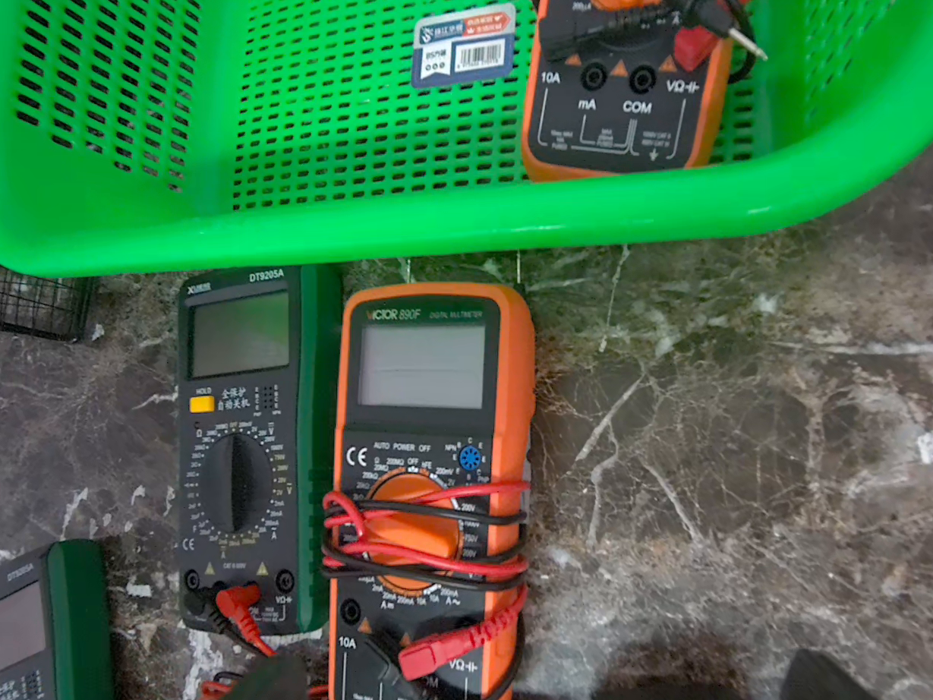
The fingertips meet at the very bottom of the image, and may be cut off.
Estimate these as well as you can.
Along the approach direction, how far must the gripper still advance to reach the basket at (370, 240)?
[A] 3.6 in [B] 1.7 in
A

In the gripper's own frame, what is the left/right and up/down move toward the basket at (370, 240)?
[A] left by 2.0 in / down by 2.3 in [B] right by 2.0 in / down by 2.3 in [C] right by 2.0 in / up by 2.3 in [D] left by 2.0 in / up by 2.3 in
D

